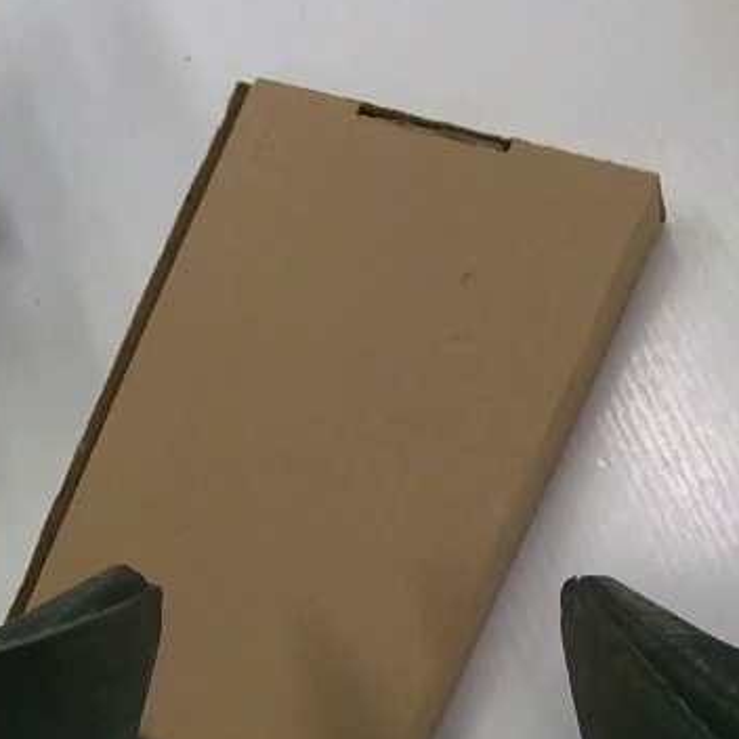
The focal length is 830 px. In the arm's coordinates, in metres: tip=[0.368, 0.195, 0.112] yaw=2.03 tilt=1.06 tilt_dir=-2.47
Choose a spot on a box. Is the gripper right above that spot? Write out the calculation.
Box: pixel (378, 318)
Going straight down, the gripper lands at: (449, 595)
Offset right in the image ≈ -0.019 m
Offset up in the image ≈ 0.075 m
Image right, in the arm's axes = (cos(yaw), sin(yaw)) = (cos(2.03), sin(2.03)) = (-0.443, 0.896)
Image up, in the arm's axes = (-sin(yaw), cos(yaw)) = (-0.896, -0.443)
Move = offset right * image right + offset up * image up = -0.019 * (-0.443, 0.896) + 0.075 * (-0.896, -0.443) = (-0.059, -0.050) m
Target = tip + move = (0.368, 0.195) + (-0.059, -0.050) = (0.309, 0.145) m
Distance to move = sqrt((-0.059)^2 + (-0.050)^2) = 0.077 m
Lined up (within 0.02 m)? 0.077 >= 0.02, so no
